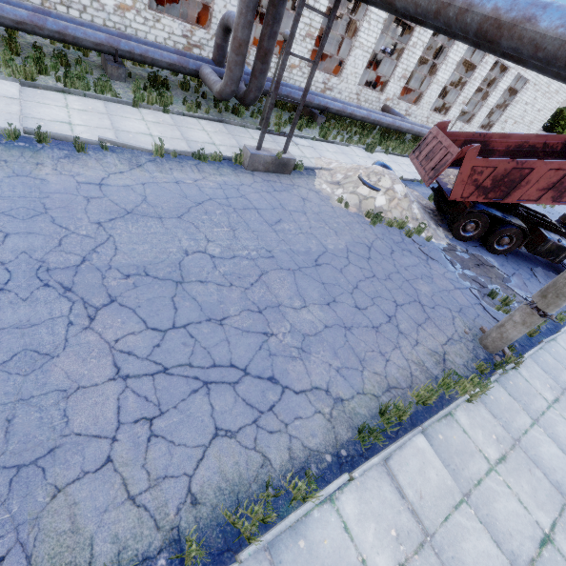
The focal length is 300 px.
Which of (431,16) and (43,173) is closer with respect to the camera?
(431,16)

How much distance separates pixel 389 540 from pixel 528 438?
394cm

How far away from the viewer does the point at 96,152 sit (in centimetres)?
756

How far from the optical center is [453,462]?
4.93 meters

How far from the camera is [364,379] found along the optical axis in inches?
216

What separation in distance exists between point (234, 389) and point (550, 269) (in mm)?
15456

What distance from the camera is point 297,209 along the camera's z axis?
29.9 ft

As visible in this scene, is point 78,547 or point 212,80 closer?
point 78,547

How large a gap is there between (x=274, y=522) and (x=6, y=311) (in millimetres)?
4399

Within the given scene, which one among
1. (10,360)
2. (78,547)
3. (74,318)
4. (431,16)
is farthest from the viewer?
(431,16)

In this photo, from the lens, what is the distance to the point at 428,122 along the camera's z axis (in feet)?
88.2

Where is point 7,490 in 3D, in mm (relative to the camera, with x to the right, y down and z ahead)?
(-2689, 2021, 3054)

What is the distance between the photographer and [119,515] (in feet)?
10.5

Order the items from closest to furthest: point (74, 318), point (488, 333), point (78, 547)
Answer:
point (78, 547) → point (74, 318) → point (488, 333)

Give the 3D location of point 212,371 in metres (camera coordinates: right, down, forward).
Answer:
(-1.05, 1.32, 4.63)

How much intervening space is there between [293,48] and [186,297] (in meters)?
18.3

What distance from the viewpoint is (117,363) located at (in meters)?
4.24

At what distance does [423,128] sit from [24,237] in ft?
77.1

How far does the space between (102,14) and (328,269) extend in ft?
49.6

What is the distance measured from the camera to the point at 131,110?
9.92m

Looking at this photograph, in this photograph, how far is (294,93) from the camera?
1469 cm

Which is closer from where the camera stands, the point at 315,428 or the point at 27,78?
the point at 315,428

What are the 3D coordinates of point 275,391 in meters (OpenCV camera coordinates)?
(-0.11, 1.67, 4.75)
